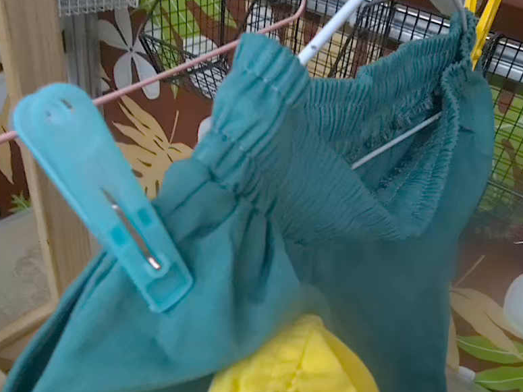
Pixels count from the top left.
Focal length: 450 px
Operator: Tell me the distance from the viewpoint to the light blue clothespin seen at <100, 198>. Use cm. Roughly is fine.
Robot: Looks like 10 cm.
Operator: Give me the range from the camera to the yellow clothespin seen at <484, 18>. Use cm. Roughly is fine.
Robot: Close to 31 cm.
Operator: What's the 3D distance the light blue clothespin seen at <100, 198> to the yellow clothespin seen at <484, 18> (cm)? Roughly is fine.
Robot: It comes to 31 cm.
